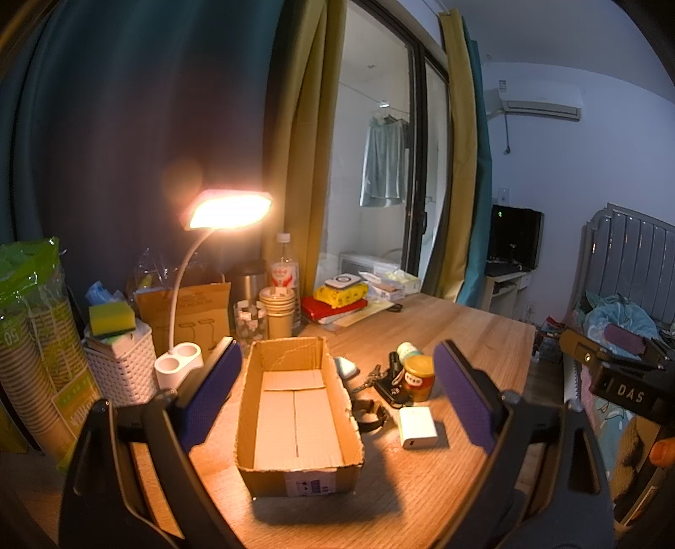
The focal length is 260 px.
- By how much does the camera's distance to the surface at column 123, row 184 exceed its distance to the surface at column 368, row 478? [centimetres] Answer in a sentence.
- The surface at column 123, row 184 is more remote from the camera than the surface at column 368, row 478 by 9.5 centimetres.
- From where the camera stands, is the surface at column 230, row 260 or the surface at column 233, row 483 closer? Answer in a sentence.
- Measured from the camera, the closer of the surface at column 230, row 260 and the surface at column 233, row 483 is the surface at column 233, row 483.
- The surface at column 423, row 463 closer than the surface at column 287, row 57?
- yes
- What distance is the surface at column 155, row 197 from the camera at? [centimetres] Answer in a sentence.
- The distance between the camera and the surface at column 155, row 197 comes out to 37.4 centimetres.
